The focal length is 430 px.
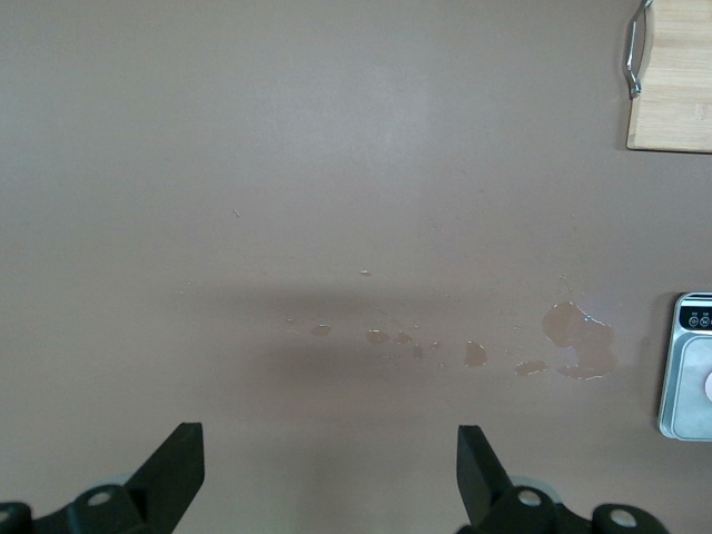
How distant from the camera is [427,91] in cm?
52.0

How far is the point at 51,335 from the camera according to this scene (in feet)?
1.870

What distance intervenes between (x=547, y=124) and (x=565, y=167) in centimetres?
5.8

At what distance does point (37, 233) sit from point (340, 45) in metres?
0.449

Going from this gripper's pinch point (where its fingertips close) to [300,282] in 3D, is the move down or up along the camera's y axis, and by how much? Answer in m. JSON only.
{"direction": "up", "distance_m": 0.049}

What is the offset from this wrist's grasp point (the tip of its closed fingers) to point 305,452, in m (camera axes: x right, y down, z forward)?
(-0.065, 0.191, 0.438)

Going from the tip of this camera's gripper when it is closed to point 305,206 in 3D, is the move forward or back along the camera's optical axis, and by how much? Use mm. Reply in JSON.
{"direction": "forward", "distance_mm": 379}

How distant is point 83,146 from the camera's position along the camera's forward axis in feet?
1.731

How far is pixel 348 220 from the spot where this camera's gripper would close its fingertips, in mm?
403

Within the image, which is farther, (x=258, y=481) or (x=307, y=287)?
(x=258, y=481)

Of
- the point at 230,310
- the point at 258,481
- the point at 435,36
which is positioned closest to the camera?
the point at 435,36

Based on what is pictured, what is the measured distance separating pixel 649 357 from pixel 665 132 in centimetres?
29.3

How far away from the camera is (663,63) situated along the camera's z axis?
0.509 metres

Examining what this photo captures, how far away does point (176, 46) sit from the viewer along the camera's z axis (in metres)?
0.508

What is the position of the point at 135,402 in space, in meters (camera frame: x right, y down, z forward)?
(-0.308, 0.179, 0.588)

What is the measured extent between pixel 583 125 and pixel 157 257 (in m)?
0.561

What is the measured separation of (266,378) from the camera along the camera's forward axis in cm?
58.3

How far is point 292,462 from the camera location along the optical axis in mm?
605

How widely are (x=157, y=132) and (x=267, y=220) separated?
0.170 meters

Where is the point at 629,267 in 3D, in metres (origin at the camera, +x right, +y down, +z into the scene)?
(0.352, -0.006, 0.558)

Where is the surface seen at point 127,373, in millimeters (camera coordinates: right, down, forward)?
(-315, 137, 580)

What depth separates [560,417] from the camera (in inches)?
23.42

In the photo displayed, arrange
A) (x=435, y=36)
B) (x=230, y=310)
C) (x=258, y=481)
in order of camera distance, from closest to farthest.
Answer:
(x=435, y=36) → (x=230, y=310) → (x=258, y=481)

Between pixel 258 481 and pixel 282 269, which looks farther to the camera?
pixel 258 481

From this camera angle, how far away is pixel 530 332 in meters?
0.573

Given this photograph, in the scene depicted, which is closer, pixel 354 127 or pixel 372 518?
pixel 354 127

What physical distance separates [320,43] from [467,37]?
17.5 cm
